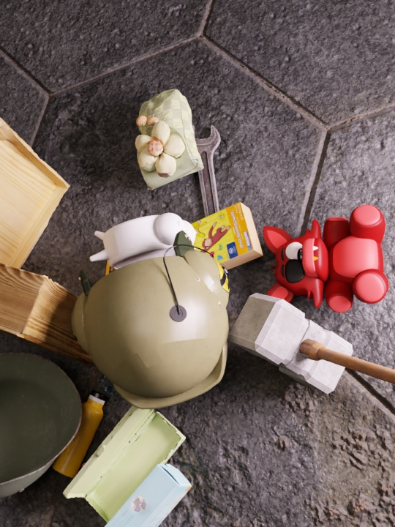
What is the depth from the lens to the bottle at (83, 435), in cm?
113.6
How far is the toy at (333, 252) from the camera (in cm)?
106.0
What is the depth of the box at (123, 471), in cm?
106.4
